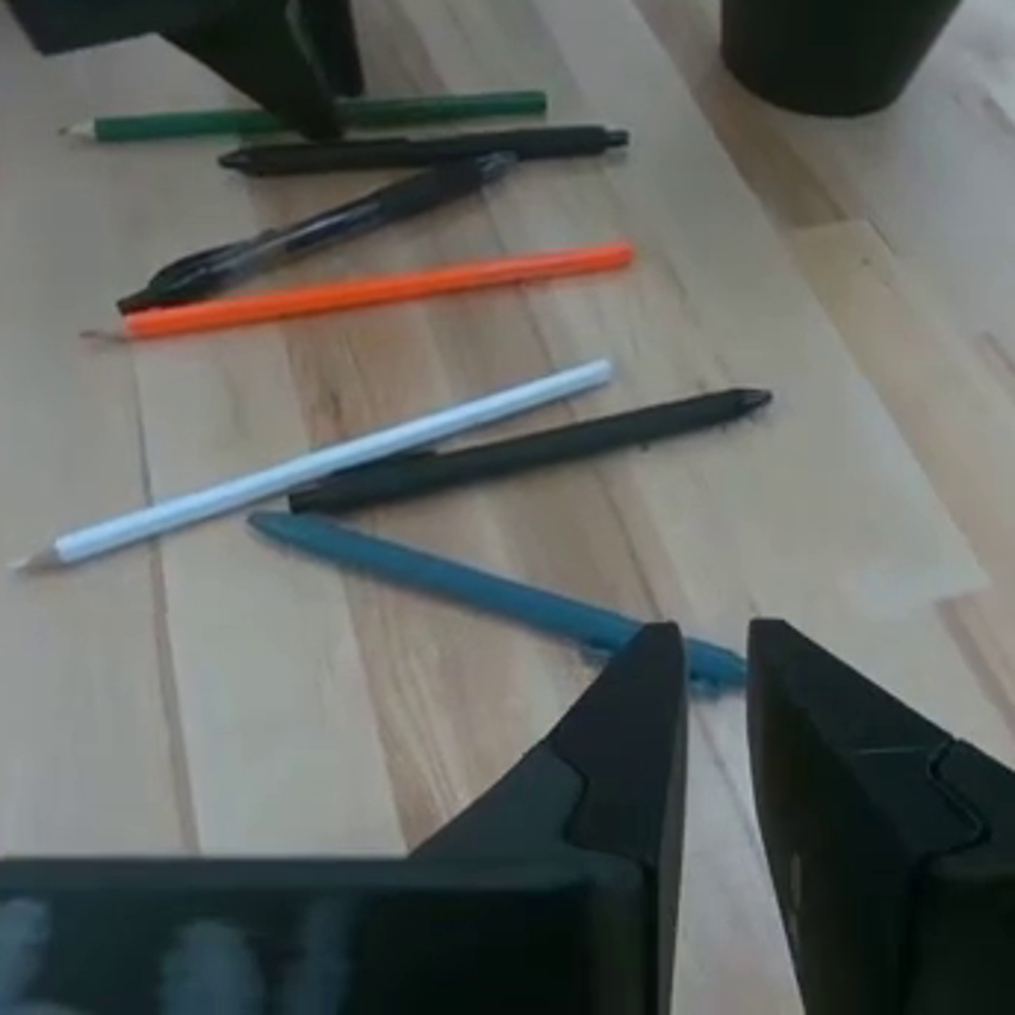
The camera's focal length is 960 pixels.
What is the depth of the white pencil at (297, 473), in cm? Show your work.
Real size ≈ 17.4 cm
Endpoints: (15, 566), (613, 370)
Apparent size = √((613 − 15)² + (566 − 370)²) = 629 px
Distance from the camera = focal length × real size / apparent size = 960 × 17.4 / 629 = 26.6 cm
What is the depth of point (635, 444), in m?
0.290
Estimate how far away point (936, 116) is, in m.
0.402
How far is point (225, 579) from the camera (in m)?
0.252
